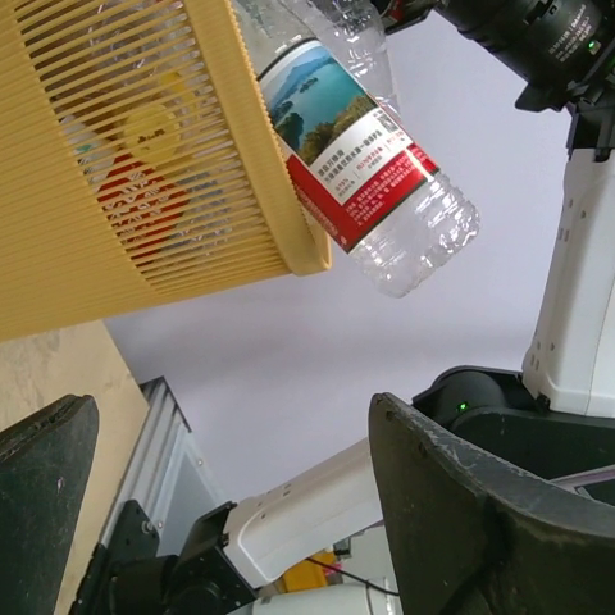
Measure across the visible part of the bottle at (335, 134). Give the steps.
Physical size ≈ 5.3 cm
Edges: (291, 176), (373, 100)
Size in pixels = sqrt((373 - 291)^2 + (176 - 100)^2) = 112 px
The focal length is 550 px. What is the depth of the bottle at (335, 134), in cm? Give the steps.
Depth = focal length * physical size / size in pixels = 550 * 5.3 / 112 = 26.0 cm
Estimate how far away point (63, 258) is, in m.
0.32
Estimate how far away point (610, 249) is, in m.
0.35
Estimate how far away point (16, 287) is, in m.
0.34
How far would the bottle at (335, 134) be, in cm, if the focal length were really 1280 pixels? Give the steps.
Depth = focal length * physical size / size in pixels = 1280 * 5.3 / 112 = 60.6 cm
